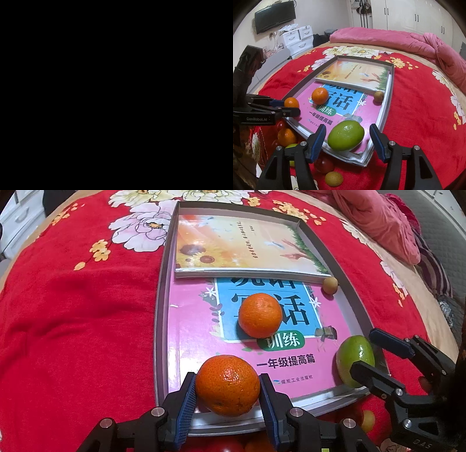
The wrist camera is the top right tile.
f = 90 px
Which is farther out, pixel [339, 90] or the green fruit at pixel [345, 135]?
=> pixel [339, 90]
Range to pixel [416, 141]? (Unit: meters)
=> 0.116 meters
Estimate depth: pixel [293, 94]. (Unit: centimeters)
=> 20.8 centimeters
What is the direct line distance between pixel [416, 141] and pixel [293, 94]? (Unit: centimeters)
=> 30.2 centimeters
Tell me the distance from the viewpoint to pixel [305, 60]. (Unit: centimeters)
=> 40.7 centimeters
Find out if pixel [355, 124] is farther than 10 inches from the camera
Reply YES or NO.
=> NO
